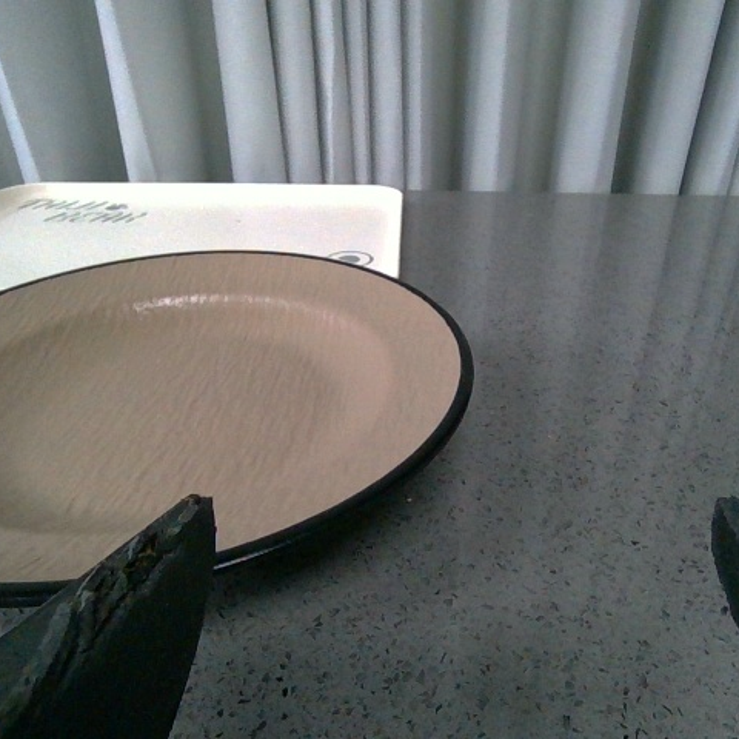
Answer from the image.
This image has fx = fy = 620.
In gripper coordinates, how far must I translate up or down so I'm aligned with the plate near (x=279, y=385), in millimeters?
63 millimetres down
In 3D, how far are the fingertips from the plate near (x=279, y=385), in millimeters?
approximately 170 millimetres
